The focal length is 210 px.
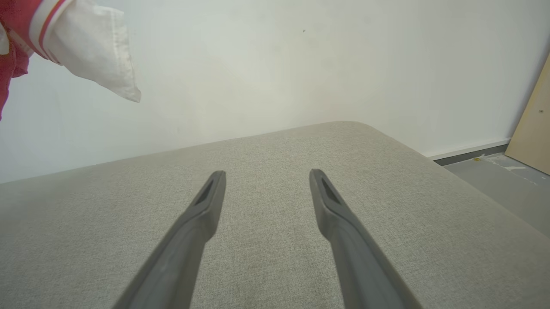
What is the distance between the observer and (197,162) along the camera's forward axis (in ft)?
1.259

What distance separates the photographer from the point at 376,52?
603 mm

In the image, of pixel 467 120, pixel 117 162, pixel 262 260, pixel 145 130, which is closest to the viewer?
pixel 262 260

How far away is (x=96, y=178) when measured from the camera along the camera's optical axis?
37.1 centimetres

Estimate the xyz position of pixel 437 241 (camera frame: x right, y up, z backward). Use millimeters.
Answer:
(164, -72, -211)

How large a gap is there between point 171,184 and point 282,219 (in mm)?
189

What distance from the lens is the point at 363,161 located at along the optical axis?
1.124ft

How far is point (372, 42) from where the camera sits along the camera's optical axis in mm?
589

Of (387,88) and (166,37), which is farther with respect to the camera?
(387,88)

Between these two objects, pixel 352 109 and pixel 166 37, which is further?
pixel 352 109

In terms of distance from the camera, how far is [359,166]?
0.332m

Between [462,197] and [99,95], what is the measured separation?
0.774 m

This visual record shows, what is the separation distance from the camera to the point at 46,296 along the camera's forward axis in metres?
0.190

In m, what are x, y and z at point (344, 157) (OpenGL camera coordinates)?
(0.116, 0.023, -0.357)

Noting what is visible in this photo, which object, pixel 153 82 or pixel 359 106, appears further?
pixel 359 106

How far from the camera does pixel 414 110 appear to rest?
0.712 metres

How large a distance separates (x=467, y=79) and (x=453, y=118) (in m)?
0.134

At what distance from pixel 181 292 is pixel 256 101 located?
0.599m

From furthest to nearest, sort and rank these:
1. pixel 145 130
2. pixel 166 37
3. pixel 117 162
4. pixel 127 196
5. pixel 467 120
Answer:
pixel 467 120, pixel 145 130, pixel 166 37, pixel 117 162, pixel 127 196

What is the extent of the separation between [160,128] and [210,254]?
506 mm

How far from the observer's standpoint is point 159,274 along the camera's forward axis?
0.196ft

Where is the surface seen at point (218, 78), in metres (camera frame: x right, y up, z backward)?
(-0.156, 0.248, -0.564)

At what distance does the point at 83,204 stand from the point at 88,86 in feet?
1.262
